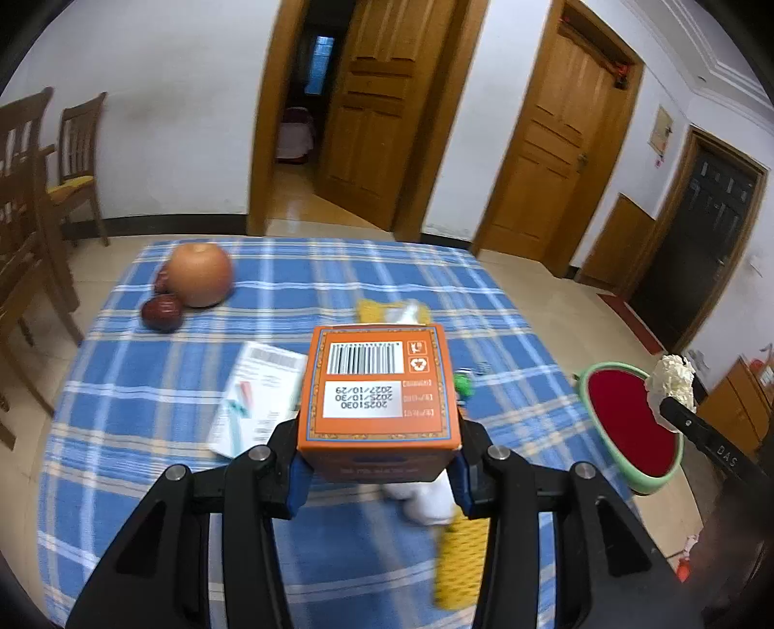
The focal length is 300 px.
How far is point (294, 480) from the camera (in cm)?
7.2
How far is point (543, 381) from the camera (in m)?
0.30
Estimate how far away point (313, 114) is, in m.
3.02
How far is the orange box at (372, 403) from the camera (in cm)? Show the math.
Actual size ≈ 4.4 cm
Opposite edges: (301, 403), (455, 403)
Apparent size = 455 − 301 = 154 px
Depth = focal length × actual size ÷ apparent size = 300 × 4.4 ÷ 154 = 8.6 cm
